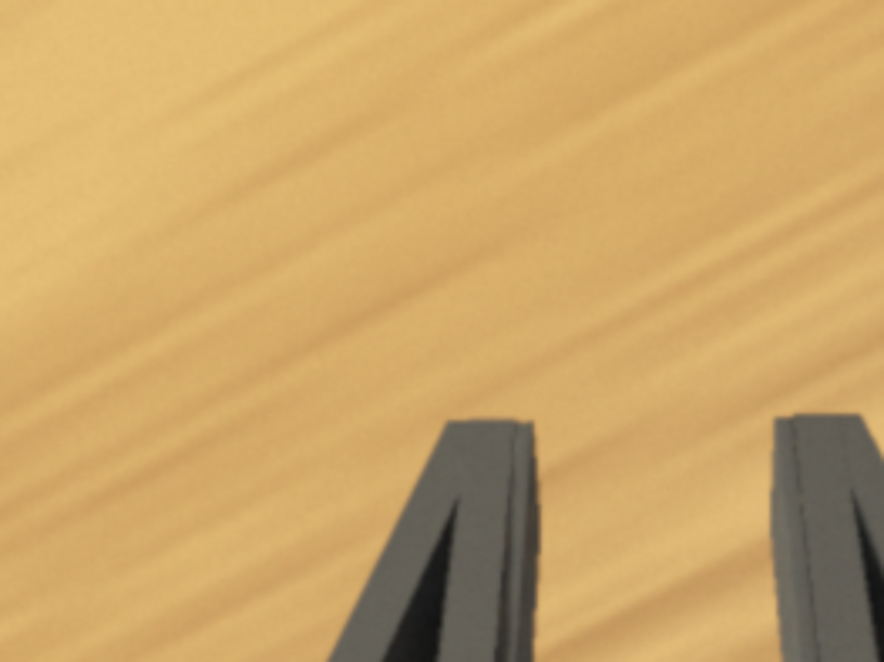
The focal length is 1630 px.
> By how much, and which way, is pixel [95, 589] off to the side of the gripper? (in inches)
Left by 1.7 inches
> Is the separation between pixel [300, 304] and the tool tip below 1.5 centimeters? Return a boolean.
False
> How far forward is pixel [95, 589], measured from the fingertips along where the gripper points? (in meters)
About 0.011 meters
